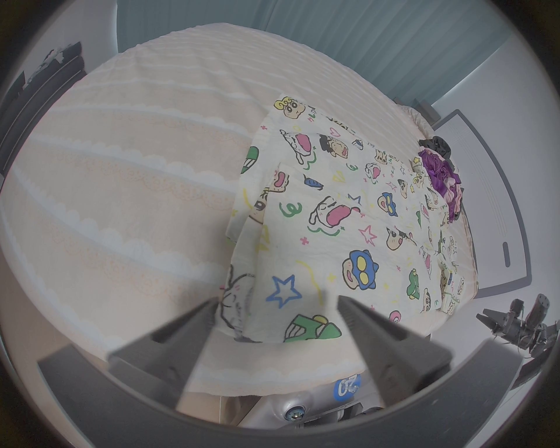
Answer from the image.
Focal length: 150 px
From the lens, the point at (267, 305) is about 9 cm away.
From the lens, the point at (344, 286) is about 12 cm away.
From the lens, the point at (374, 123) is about 34 cm away.
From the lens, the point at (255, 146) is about 15 cm away.
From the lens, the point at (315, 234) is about 13 cm away.
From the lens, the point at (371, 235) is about 16 cm away.
